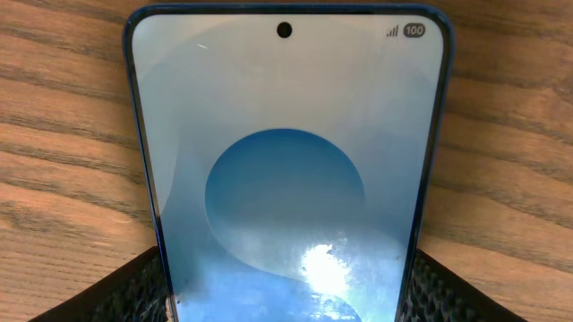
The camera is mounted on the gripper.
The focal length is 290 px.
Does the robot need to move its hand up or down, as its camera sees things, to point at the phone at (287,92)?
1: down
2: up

2

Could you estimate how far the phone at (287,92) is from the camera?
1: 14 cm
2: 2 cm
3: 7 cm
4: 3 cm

3

